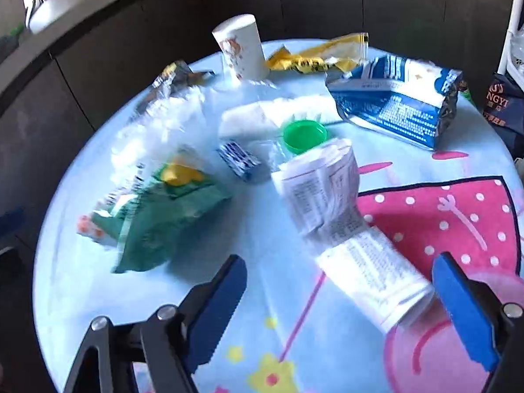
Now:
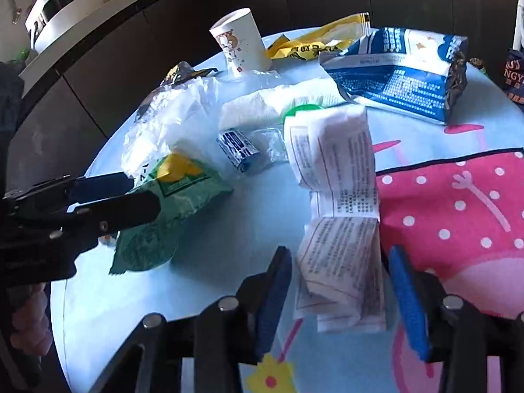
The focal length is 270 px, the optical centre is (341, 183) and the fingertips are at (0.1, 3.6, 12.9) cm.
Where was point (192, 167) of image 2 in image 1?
[196, 173]
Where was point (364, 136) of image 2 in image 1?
[353, 168]
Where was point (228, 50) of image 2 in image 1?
[229, 56]
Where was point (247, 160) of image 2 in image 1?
[250, 170]
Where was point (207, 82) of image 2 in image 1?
[205, 93]
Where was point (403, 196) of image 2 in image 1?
[394, 214]
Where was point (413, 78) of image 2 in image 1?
[408, 106]
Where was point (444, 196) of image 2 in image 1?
[429, 217]
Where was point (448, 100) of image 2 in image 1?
[438, 128]
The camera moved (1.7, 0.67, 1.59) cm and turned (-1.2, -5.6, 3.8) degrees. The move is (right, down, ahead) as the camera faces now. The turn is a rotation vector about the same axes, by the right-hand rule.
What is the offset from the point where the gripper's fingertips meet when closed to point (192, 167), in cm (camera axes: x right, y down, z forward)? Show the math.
Match in image 1: (196, 173)
Lens distortion: large, but it has little effect on this depth
Corrected for the turn = (196, 173) rotated by (1.2, 5.6, -3.8) degrees = (228, 176)
Parallax in x = 228 - 192 = 36 px
Pixels from centre = 228 - 341 = -113 px
Depth = (focal length * move right - pixels from centre * move ahead) / parallax = (270 * 1.7 - (-113) * 1.59) / 36 = (459 - (-179.67)) / 36 = 638.67 / 36 = 17.7 cm
Right of the camera: about -10.9 cm
Down from the camera: about -1.2 cm
Offset = (right, down, depth) - fingertips = (-10.9, -1.2, 17.7) - (0.1, 3.6, 12.9) = (-11.0, -4.8, 4.8) cm
Would the fingertips close on that exact spot? no
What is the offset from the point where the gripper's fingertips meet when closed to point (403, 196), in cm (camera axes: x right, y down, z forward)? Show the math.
Match in image 1: (394, 214)
Lens distortion: small
Corrected for the turn = (394, 214) rotated by (1.2, 5.6, -3.8) degrees = (424, 204)
Parallax in x = 424 - 403 = 21 px
Pixels from centre = 424 - 341 = 83 px
Depth = (focal length * move right - pixels from centre * move ahead) / parallax = (270 * 1.7 - 83 * 1.59) / 21 = (459 - 131.97) / 21 = 327.03 / 21 = 15.6 cm
Right of the camera = (x - centre x) * depth / focal length = (403 - 341) * 15.6 / 270 = 3.6 cm
Down from the camera = (y - centre y) * depth / focal length = (196 - 183) * 15.6 / 270 = 0.8 cm
Offset = (right, down, depth) - fingertips = (3.6, 0.8, 15.6) - (0.1, 3.6, 12.9) = (3.5, -2.8, 2.7) cm
Would the fingertips close on that exact spot? no
